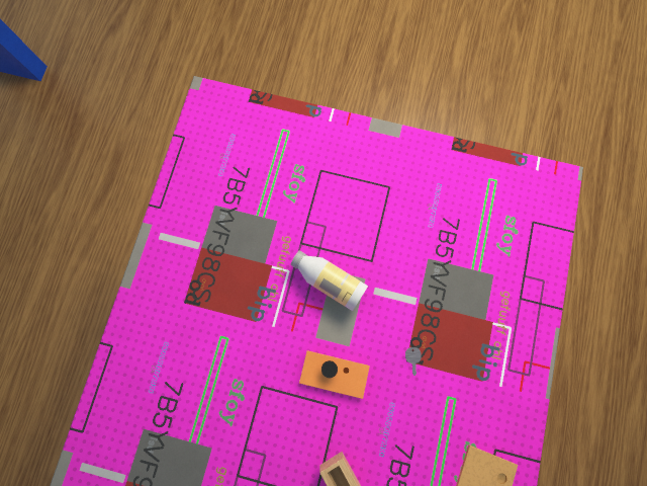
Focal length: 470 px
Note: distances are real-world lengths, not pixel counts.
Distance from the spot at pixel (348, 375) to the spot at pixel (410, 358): 11.1 centimeters
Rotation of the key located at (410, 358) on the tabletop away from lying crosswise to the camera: 89°
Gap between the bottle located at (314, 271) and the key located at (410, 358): 11.3 centimeters
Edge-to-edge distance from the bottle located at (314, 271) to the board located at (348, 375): 8.2 centimeters
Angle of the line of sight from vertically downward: 12°
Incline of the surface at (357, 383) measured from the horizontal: 0°
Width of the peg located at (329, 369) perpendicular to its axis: 2.7 centimeters
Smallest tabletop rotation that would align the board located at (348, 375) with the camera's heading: 76°
